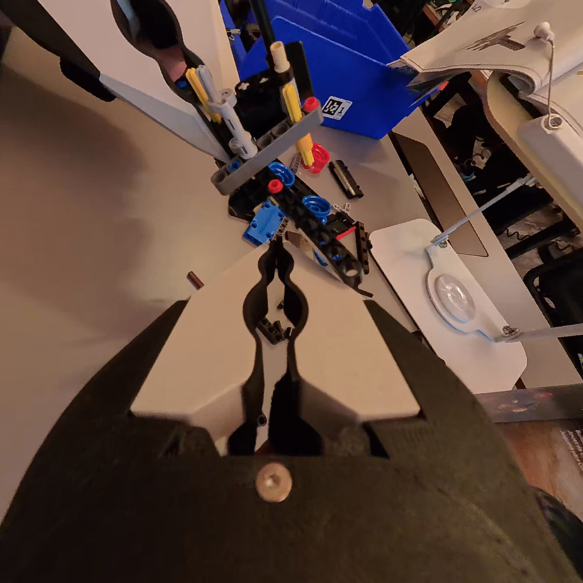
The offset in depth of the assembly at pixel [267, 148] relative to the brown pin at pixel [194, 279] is -10 cm.
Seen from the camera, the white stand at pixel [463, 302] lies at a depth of 38 cm.
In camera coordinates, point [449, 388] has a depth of 7 cm.
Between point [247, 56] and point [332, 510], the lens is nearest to point [332, 510].
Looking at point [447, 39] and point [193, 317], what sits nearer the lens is point [193, 317].
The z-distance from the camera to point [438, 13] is 185 cm.
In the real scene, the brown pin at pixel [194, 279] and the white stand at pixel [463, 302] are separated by 32 cm, point to point.
